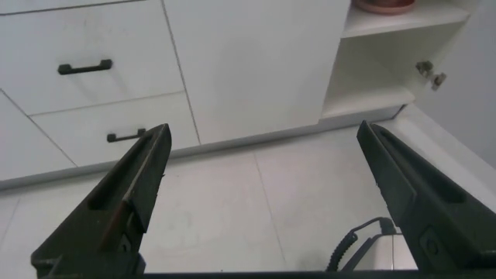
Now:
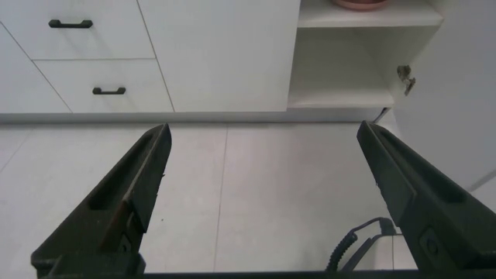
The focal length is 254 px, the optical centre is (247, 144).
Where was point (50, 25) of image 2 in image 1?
[60, 72]
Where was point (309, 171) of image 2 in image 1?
[353, 181]
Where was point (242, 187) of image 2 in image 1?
[293, 212]
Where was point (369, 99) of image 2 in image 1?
[392, 98]
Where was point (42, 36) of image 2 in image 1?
[47, 86]
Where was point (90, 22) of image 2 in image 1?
[109, 62]
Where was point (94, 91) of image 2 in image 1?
[109, 139]
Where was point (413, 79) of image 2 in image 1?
[441, 74]
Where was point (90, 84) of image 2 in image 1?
[103, 132]
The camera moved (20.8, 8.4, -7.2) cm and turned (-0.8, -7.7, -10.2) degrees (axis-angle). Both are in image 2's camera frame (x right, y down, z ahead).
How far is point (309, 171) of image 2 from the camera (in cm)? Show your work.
In image 1: (353, 181)
Lens distortion: small
Corrected for the turn = (353, 181) rotated by (0.8, 7.7, 10.2) degrees = (386, 202)
Parallax in x = 386 - 309 = 77 px
Pixels from centre = 386 - 247 = 139 px
Depth = (focal length × move right - pixels from centre × move ahead) / parallax = (254 × 20.8 - 139 × (-7.2)) / 77 = (5283.2 - (-1000.8)) / 77 = 6284 / 77 = 81.6 cm
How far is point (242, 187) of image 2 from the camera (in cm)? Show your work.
In image 1: (293, 212)
Lens distortion: small
Corrected for the turn = (293, 212) rotated by (0.8, 7.7, 10.2) degrees = (316, 221)
Parallax in x = 316 - 242 = 74 px
Pixels from centre = 316 - 247 = 69 px
Depth = (focal length × move right - pixels from centre × move ahead) / parallax = (254 × 20.8 - 69 × (-7.2)) / 74 = (5283.2 - (-496.8)) / 74 = 5780 / 74 = 78.1 cm
